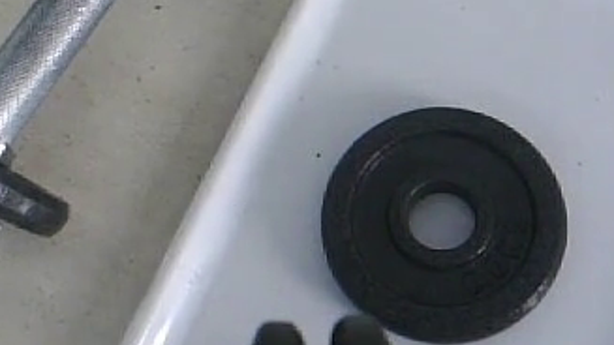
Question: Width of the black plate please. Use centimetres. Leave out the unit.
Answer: 9.3

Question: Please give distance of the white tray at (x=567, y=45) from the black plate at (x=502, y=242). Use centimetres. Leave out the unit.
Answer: 9.7

